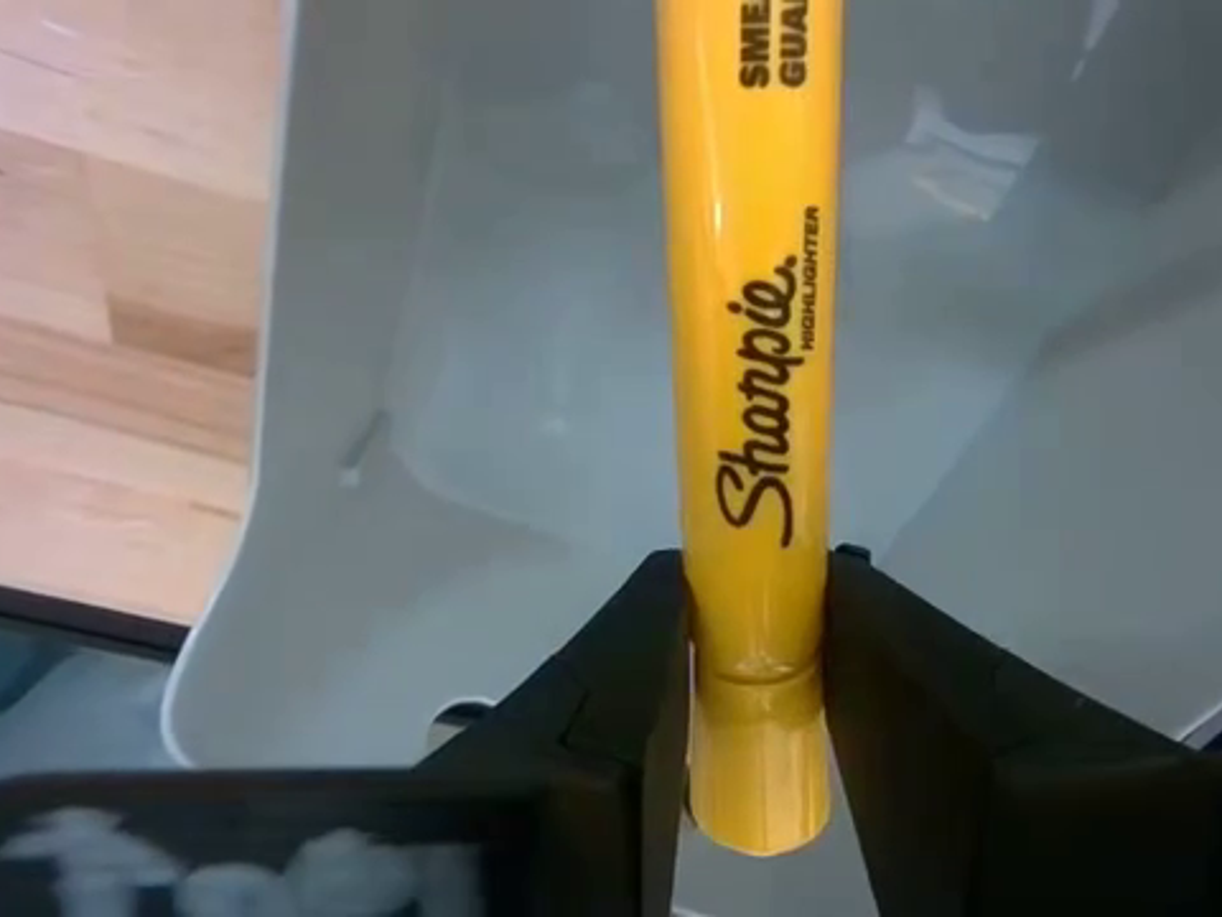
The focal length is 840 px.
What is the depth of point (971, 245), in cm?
15.4
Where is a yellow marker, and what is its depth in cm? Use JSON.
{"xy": [747, 49], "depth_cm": 7.4}
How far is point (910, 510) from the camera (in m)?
0.192
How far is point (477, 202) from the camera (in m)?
0.157
